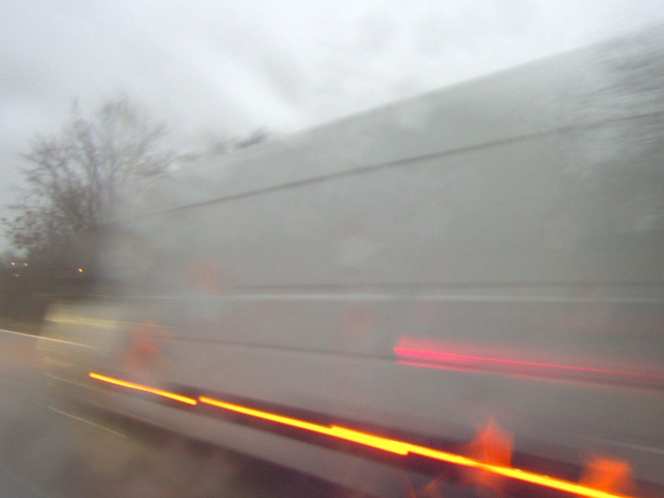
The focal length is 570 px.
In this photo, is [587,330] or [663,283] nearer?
[663,283]

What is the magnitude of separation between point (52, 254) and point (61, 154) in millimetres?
8546

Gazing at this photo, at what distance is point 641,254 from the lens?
1.93m

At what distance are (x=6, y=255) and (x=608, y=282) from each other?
142 feet

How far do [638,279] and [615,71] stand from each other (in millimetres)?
813

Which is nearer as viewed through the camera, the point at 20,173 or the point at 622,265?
the point at 622,265

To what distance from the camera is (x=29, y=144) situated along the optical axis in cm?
3737

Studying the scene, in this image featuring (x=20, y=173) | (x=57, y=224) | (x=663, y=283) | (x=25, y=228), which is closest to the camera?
(x=663, y=283)

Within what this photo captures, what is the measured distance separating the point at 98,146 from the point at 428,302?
37157 mm

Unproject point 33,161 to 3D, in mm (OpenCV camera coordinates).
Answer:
(-18168, -5186, 37490)

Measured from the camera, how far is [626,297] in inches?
77.7

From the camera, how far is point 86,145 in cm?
3791

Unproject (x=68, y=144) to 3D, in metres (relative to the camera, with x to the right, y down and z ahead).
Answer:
(-15.54, -6.02, 36.15)

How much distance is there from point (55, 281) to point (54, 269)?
75cm

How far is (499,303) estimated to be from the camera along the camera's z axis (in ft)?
7.67

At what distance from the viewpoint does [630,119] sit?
81.4 inches

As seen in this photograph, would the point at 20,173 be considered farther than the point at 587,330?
Yes

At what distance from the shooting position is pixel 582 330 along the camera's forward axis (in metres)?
2.09

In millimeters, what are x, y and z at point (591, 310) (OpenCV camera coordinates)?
(987, 227, 2049)

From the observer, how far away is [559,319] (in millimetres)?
2161

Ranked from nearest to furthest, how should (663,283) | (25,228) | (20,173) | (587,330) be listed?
(663,283) → (587,330) → (25,228) → (20,173)

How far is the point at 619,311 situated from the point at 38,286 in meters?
35.9

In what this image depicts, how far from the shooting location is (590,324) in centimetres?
207
